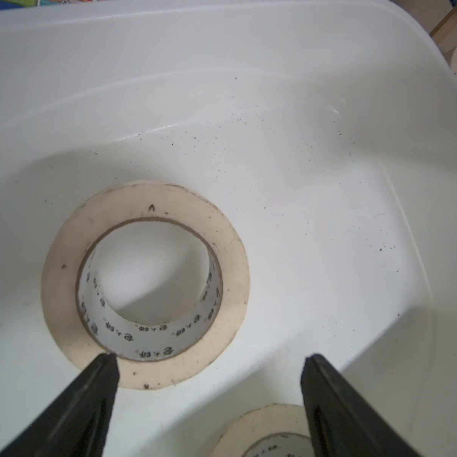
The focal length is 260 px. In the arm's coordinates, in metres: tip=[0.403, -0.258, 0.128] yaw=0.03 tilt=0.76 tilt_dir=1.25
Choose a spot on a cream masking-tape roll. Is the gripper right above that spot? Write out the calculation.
Cream masking-tape roll: at (147, 202)
Going straight down, the gripper lands at: (191, 343)
Error right in the image ≈ -0.027 m
Error up in the image ≈ 0.066 m
Image right, in the arm's axes = (cos(yaw), sin(yaw)) = (cos(0.03), sin(0.03)) = (1.000, 0.030)
Image up, in the arm's axes = (-sin(yaw), cos(yaw)) = (-0.030, 1.000)
Move = error right · image right + error up · image up = -0.027 · (1.000, 0.030) + 0.066 · (-0.030, 1.000) = (-0.029, 0.065) m
New position = tip + move = (0.403, -0.258) + (-0.029, 0.065) = (0.374, -0.193) m
Length of the move = √((-0.029)² + 0.065²) = 0.071 m
Lined up (within 0.02 m)? 0.071 ≥ 0.02, so no
